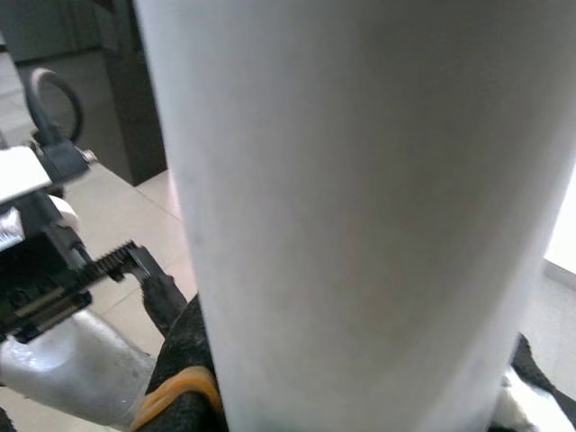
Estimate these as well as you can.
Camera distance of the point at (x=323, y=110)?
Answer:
The camera is 0.038 m from the point at (x=323, y=110).
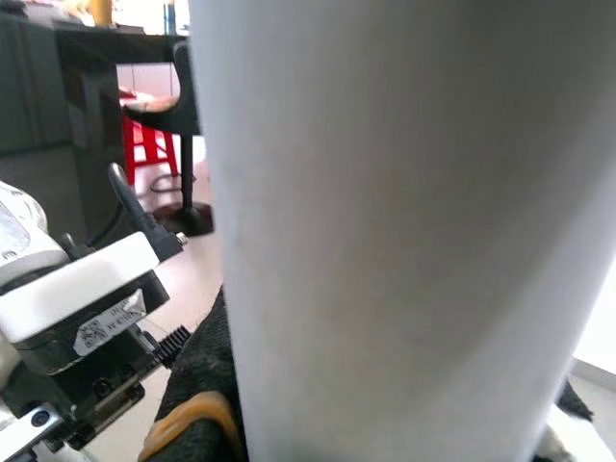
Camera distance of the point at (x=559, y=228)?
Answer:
The camera is 0.044 m from the point at (x=559, y=228).
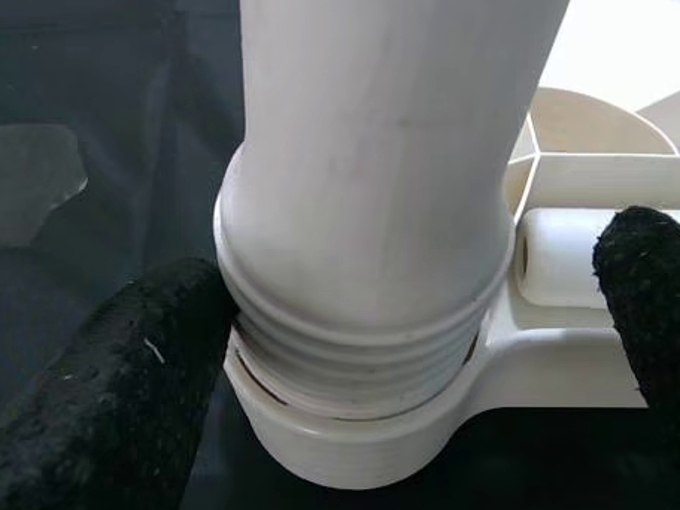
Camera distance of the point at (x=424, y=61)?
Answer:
The camera is 0.060 m from the point at (x=424, y=61).
